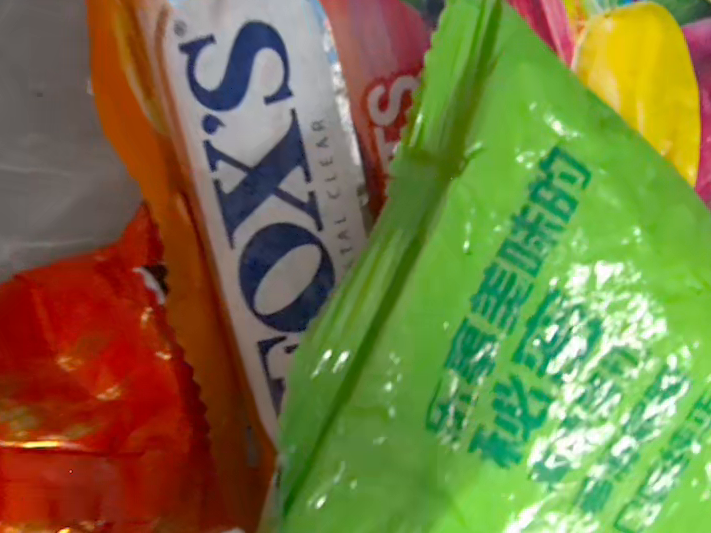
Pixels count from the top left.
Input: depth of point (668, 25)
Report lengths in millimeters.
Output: 140
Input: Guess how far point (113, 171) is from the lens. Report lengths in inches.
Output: 6.2
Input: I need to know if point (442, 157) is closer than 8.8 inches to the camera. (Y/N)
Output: Y
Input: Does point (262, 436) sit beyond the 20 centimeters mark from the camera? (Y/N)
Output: N
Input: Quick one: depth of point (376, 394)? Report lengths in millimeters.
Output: 107
